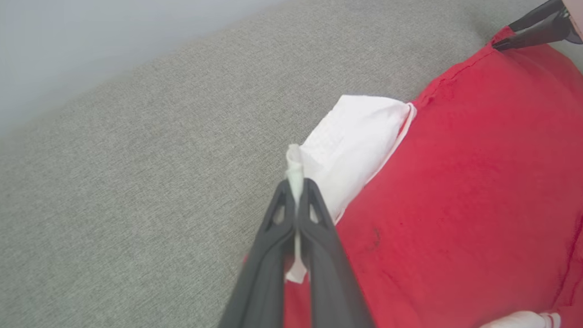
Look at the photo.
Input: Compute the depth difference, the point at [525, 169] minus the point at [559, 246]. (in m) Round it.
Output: 0.03
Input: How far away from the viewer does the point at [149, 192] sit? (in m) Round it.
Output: 0.23
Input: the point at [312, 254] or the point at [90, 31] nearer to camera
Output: point at [312, 254]
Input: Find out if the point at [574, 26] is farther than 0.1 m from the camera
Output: Yes.
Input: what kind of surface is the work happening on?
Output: A plain grey, fabric-like surface
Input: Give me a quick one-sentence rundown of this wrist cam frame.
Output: A dark gripper is over a red and white piece of fabric on a grey surface, with another dark gripper tip holding the fabric's edge at the upper right.
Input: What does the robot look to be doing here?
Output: It seems to be handling a red and white cloth item, maybe to fold or straighten it.
